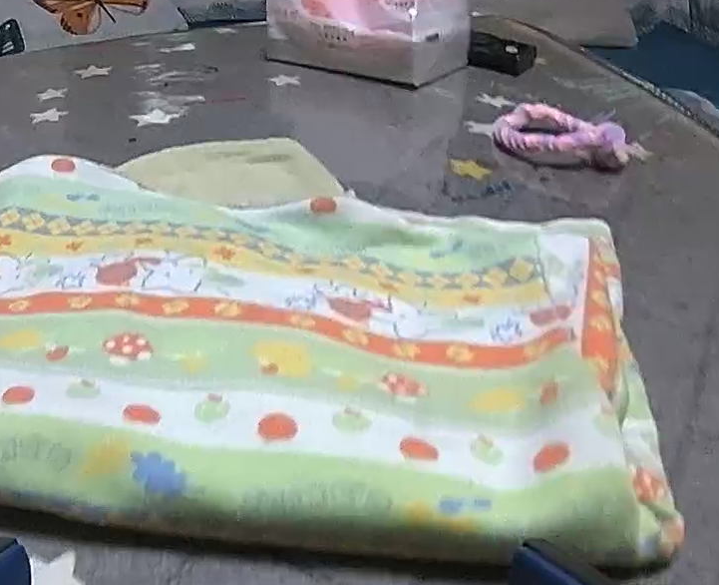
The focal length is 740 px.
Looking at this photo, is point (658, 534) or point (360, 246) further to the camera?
point (360, 246)

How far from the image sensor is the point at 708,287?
0.293 metres

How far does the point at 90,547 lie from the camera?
6.83 inches

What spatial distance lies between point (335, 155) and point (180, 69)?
191 millimetres

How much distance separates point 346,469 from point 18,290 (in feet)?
0.445

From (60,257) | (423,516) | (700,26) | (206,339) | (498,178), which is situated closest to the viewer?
(423,516)

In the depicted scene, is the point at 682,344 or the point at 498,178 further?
the point at 498,178

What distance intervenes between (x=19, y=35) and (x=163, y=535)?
1479 mm

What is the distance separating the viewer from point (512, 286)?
0.818ft

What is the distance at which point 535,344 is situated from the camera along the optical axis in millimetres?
215

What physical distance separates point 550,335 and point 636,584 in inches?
3.03

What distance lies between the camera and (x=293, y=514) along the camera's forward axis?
166 mm

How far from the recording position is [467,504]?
165 mm

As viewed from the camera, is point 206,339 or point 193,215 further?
point 193,215

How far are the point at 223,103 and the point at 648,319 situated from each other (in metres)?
0.288

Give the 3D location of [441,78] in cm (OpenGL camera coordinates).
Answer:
(5.8, 14.8, -49.6)

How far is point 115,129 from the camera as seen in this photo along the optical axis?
1.338 feet

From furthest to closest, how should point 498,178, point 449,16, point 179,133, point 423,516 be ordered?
1. point 449,16
2. point 179,133
3. point 498,178
4. point 423,516

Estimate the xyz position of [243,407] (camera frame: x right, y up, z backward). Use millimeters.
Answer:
(-29, -29, -183)

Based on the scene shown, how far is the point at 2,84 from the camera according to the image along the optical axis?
1.617 ft

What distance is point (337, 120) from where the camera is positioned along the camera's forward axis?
0.420m

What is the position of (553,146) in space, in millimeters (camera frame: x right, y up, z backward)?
(102, 77, -372)

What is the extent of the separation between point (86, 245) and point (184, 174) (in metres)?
0.079
